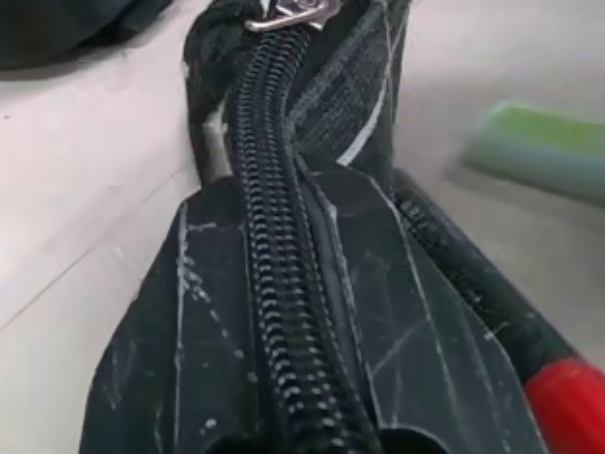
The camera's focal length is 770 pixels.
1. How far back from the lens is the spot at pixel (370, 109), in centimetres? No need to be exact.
12 cm.
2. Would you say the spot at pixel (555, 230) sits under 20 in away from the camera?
Yes.
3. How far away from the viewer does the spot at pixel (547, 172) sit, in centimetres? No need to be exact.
23 cm.
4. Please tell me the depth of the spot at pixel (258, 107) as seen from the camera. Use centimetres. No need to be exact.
9 cm.
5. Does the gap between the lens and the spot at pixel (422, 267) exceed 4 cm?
Yes.
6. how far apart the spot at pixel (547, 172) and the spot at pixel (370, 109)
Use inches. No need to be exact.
5 in.
